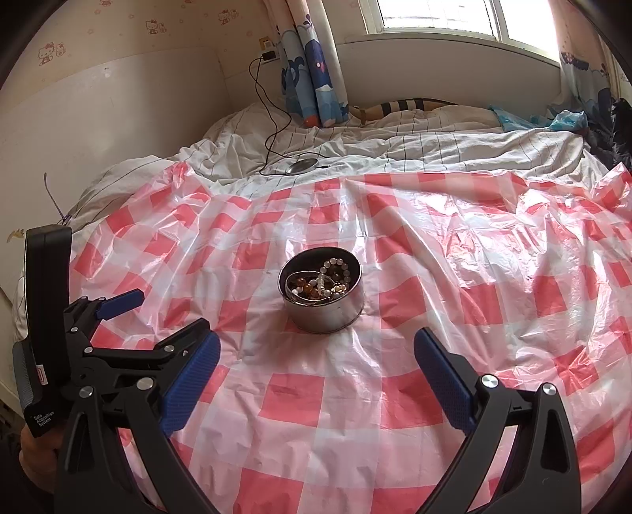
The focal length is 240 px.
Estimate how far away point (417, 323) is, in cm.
22.4
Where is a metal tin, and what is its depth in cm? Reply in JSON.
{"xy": [336, 314], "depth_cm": 25.4}
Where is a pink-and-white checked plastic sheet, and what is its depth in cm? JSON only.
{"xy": [516, 272], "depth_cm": 23.6}
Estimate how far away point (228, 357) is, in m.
0.265
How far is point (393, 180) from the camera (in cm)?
46.6
